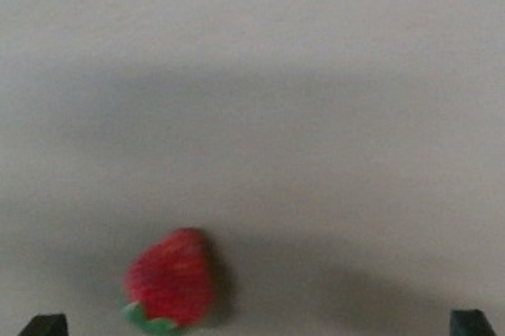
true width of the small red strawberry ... 0.03 m.
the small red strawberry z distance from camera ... 0.24 m.
